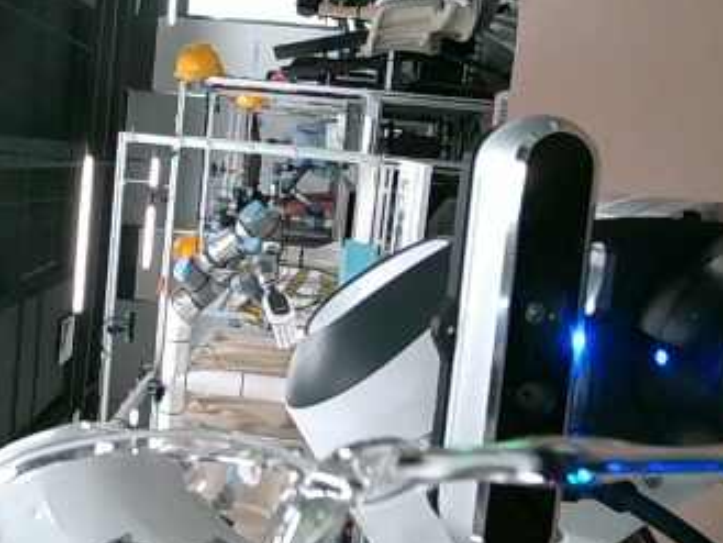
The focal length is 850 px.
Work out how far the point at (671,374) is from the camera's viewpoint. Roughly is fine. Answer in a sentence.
It's 24 cm away.

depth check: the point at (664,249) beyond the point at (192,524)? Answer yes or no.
Yes

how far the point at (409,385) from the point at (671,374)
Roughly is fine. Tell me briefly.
Close to 14 cm.

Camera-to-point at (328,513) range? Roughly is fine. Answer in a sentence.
I'd estimate 14 cm.

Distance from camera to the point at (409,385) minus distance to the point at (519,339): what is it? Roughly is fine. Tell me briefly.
by 14 cm

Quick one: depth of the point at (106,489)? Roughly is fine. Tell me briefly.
Somewhere near 15 cm.

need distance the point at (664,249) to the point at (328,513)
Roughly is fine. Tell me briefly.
About 15 cm.

